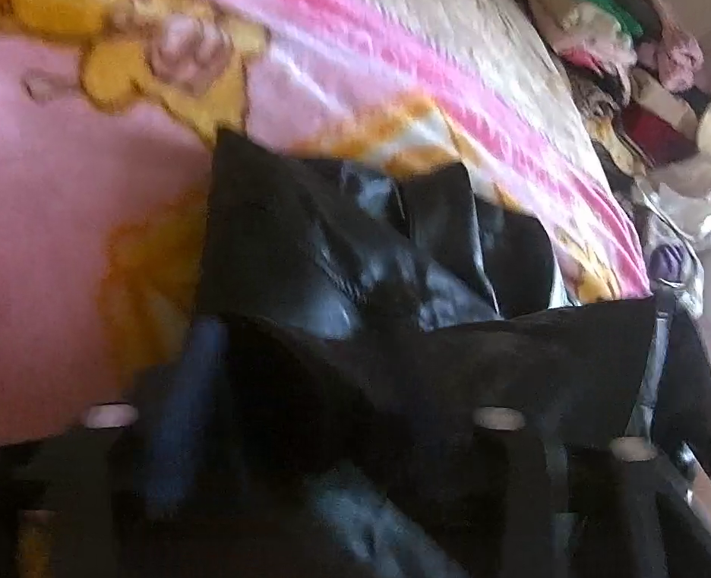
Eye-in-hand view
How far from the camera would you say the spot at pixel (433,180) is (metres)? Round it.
Looks like 0.33 m.
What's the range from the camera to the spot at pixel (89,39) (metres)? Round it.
0.21 m or so.
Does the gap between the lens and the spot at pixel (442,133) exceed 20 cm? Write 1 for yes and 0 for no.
1
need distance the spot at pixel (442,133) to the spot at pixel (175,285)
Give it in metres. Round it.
Looks like 0.32 m.
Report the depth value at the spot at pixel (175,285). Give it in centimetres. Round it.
20 cm, roughly.
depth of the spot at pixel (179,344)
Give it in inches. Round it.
Close to 8 in.
